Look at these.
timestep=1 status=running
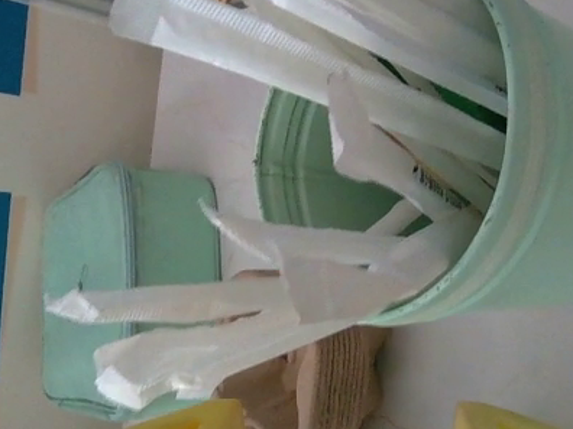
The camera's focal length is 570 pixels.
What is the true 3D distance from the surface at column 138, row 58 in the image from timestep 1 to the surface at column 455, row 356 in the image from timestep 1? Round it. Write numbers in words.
Fifty-seven centimetres.

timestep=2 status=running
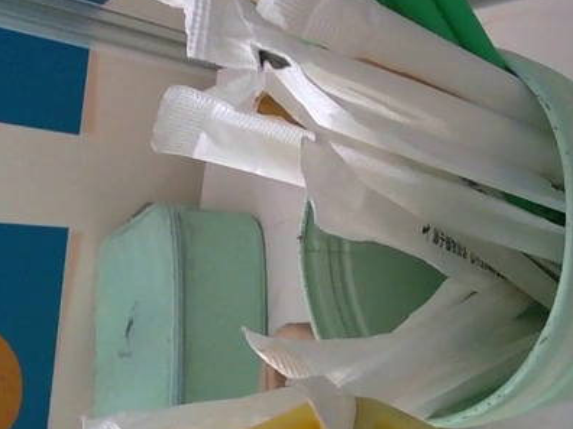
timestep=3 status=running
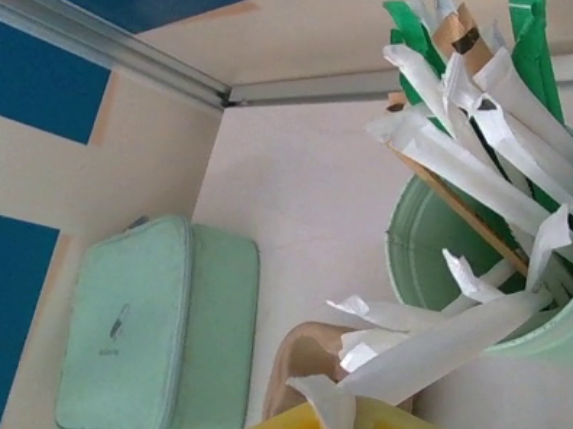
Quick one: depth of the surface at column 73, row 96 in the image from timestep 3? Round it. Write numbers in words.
Seventy-one centimetres.

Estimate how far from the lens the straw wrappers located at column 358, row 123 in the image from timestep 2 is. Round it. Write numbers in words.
Ten centimetres.

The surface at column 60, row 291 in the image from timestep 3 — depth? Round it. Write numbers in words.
Seventy-two centimetres.

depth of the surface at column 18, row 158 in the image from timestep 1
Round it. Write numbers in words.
Sixty-six centimetres.

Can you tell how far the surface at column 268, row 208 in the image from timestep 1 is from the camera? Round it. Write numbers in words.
Twenty centimetres.

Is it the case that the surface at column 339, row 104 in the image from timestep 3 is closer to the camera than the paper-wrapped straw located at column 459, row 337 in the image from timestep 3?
No.

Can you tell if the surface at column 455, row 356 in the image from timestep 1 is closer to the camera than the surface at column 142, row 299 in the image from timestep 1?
No.

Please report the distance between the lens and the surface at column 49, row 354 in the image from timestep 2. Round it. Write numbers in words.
Sixty-nine centimetres.

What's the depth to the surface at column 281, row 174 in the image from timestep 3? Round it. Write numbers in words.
Sixty-two centimetres.

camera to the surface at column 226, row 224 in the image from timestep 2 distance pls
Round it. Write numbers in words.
Fifty-three centimetres.

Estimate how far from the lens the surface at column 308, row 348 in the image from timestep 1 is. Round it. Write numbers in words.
Thirty centimetres.

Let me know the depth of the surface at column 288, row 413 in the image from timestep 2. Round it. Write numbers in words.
Eight centimetres.

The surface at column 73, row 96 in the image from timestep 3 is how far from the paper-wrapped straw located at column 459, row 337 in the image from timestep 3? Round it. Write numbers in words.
Sixty-six centimetres.

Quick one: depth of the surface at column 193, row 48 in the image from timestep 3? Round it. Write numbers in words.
Sixty-nine centimetres.

